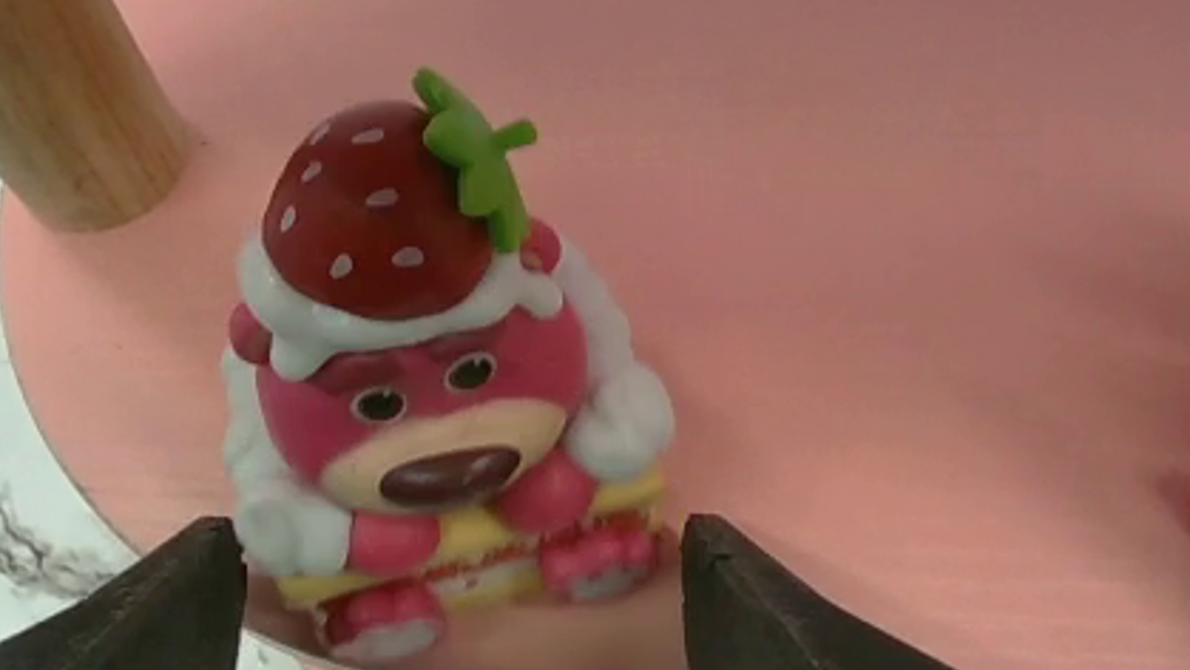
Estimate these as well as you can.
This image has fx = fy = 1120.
the toy @ column 450, row 430 est. width: 4.8 centimetres
distance from camera to the toy @ column 450, row 430: 11.2 centimetres
